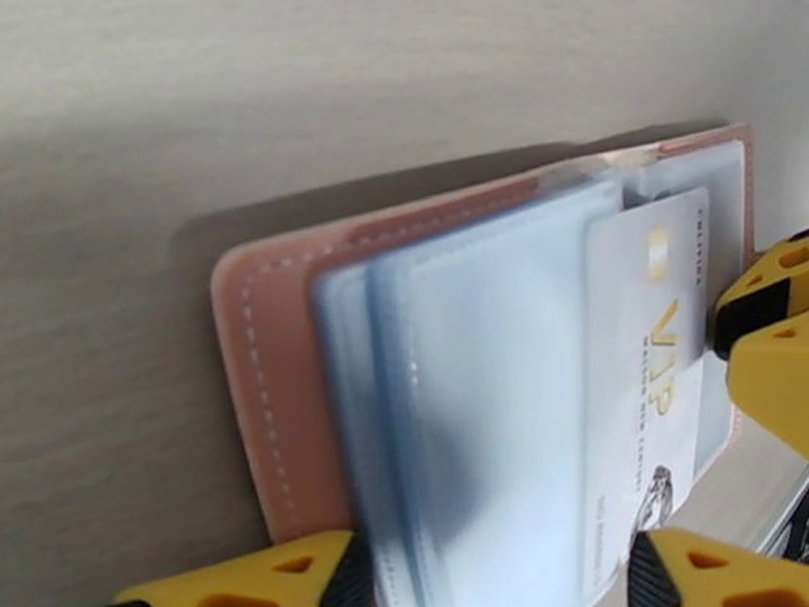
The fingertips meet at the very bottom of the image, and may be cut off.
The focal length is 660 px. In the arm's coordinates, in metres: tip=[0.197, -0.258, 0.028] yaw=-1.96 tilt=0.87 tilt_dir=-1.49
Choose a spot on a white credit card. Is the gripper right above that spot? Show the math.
White credit card: at (643, 377)
Spot straight below the gripper: (442, 551)
Gap right in the picture ≈ 0.057 m
Gap up in the picture ≈ 0.017 m
Picture right, in the arm's axes = (cos(yaw), sin(yaw)) = (cos(-1.96), sin(-1.96)) = (-0.379, -0.925)
Picture up, in the arm's axes = (-sin(yaw), cos(yaw)) = (0.925, -0.379)
Move = gap right × picture right + gap up × picture up = 0.057 × (-0.379, -0.925) + 0.017 × (0.925, -0.379) = (-0.006, -0.059) m
Goal = tip + move = (0.197, -0.258) + (-0.006, -0.059) = (0.191, -0.317) m
Length of the move = √((-0.006)² + (-0.059)²) = 0.059 m
Lined up (within 0.02 m)? 0.059 ≥ 0.02, so no
